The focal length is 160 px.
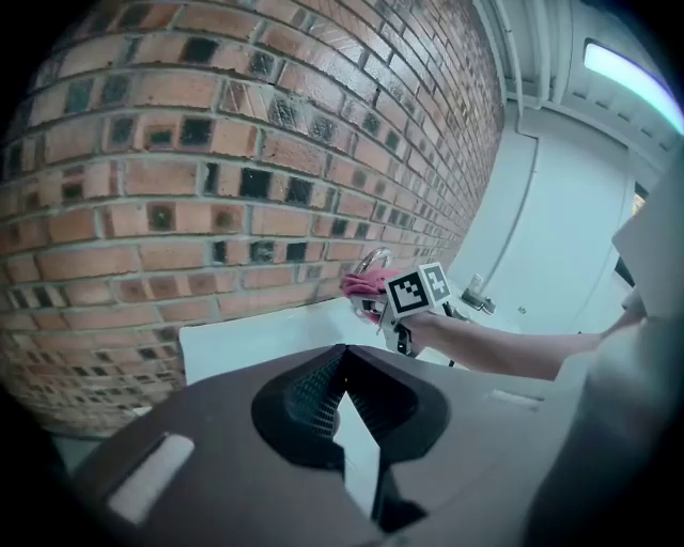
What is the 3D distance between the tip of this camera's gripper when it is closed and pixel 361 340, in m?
0.382

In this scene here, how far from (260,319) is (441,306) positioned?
0.383 metres

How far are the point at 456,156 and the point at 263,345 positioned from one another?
95.2cm

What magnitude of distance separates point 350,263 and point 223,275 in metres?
0.317

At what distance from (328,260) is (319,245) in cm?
5.6

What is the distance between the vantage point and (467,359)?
0.618ft

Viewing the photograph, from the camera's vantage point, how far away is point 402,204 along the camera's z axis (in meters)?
0.466

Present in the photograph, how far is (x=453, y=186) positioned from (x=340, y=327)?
2.618ft

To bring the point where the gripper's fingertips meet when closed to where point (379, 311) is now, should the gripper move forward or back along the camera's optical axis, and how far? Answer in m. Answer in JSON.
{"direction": "forward", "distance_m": 0.174}

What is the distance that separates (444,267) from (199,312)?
61.69 inches

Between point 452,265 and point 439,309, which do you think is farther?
point 452,265

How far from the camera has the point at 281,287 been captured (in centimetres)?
35.9

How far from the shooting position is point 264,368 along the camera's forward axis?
7.4 centimetres

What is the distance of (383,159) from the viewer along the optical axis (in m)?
0.331

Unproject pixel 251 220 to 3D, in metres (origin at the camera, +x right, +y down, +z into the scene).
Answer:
(-0.154, -0.085, 0.243)

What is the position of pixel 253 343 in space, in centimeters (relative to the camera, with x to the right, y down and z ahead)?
(-19.8, 16.0, 31.2)

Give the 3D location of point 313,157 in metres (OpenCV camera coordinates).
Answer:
(-0.052, -0.198, 0.245)

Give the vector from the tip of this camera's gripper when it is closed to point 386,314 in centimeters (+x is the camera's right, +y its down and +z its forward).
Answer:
(6.3, 1.9, 14.8)

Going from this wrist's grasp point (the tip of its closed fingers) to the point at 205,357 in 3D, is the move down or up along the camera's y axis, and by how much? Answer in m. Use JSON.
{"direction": "down", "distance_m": 0.119}

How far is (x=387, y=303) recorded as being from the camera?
0.259 metres

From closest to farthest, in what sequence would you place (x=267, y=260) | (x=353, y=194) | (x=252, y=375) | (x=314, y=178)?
(x=252, y=375), (x=314, y=178), (x=267, y=260), (x=353, y=194)

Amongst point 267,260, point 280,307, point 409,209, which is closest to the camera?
point 267,260

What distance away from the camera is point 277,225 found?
27.7 cm

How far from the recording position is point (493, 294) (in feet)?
3.736

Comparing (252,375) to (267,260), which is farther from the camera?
(267,260)

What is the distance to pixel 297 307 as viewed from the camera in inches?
16.80

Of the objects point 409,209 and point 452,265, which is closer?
point 409,209
